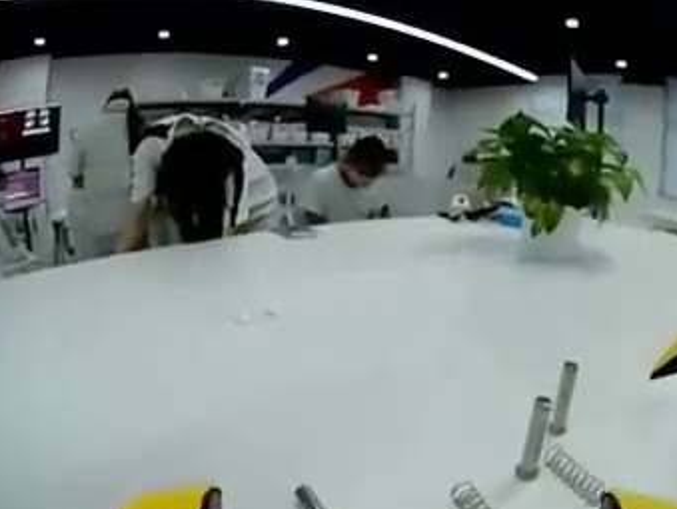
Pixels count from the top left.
Depth to the point at 430,108, please.
a) 1.540 m b) 6.749 m c) 3.224 m d) 0.736 m
b) 6.749 m
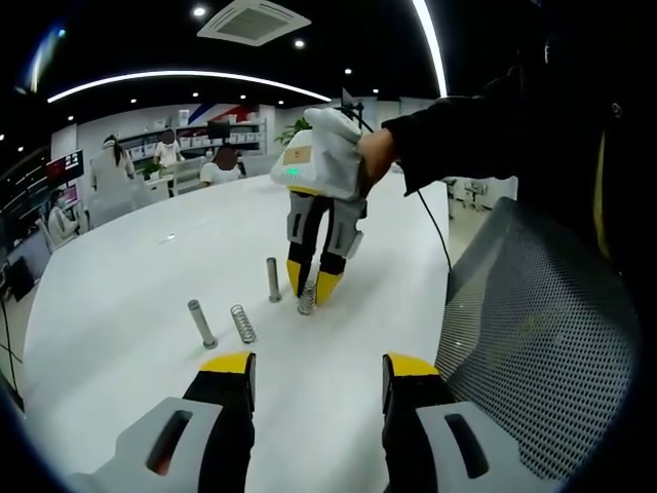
Depth to the point at 470,195, please.
a) 3.698 m b) 1.811 m
a) 3.698 m
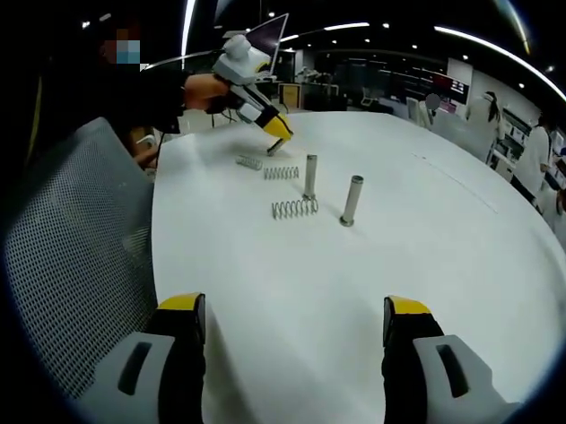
Depth to the point at 216,65, please.
a) 0.153 m b) 0.218 m
b) 0.218 m
